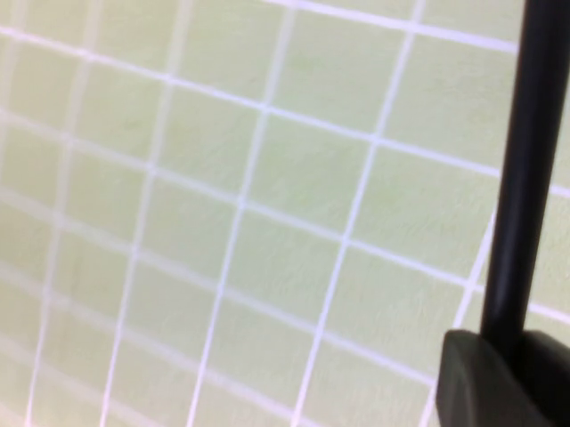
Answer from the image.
1. Checking: how far is the surface at (409, 109) from my camera right now?
Options: 3.2 inches | 11.7 inches | 7.6 inches | 5.0 inches
7.6 inches
2. which one is more distant the surface at (440, 23) or the surface at (74, 53)
Options: the surface at (440, 23) | the surface at (74, 53)
the surface at (74, 53)
3. Can you tell me which is farther away, the surface at (531, 211) or the surface at (192, 89)?
Options: the surface at (531, 211) | the surface at (192, 89)
the surface at (192, 89)
4. How far is the surface at (65, 38) from where the picture was taken?
Options: 4.9 inches | 19.8 inches | 40.1 inches | 9.8 inches
9.8 inches
